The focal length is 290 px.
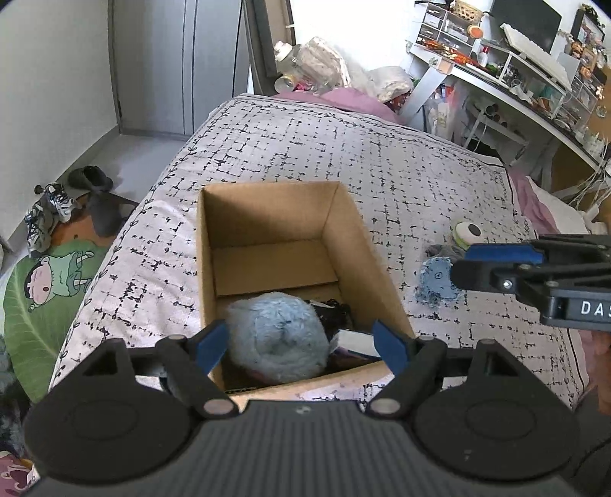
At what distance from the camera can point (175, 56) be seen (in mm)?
999

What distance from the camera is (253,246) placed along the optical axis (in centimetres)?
35.1

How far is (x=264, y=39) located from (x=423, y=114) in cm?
70.6

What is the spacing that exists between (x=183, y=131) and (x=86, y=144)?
0.553m

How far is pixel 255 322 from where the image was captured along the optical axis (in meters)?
0.225

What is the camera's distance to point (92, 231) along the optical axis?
865 millimetres

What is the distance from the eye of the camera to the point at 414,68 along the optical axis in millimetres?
946

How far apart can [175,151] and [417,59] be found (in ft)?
3.952

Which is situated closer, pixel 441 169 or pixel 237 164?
pixel 237 164

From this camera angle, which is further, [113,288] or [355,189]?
[355,189]

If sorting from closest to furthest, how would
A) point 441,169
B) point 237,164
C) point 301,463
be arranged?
1. point 301,463
2. point 237,164
3. point 441,169

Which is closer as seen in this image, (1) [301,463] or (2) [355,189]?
(1) [301,463]

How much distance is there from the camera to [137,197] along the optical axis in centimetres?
103.8

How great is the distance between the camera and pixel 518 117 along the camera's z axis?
87.5cm

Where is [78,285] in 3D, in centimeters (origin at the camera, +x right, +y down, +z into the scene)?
(-74.5, 10.0, 73.1)

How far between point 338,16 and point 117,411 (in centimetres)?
127.2

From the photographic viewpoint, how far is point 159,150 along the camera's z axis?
1247mm

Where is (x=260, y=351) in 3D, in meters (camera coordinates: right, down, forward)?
(-0.033, 0.076, 0.216)

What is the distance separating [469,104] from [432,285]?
3.548 ft

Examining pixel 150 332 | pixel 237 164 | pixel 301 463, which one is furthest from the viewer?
pixel 237 164

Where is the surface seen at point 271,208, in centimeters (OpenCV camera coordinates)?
(-3.4, -5.2, 31.4)

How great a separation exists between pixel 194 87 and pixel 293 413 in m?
1.457

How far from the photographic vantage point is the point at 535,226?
20.85 inches
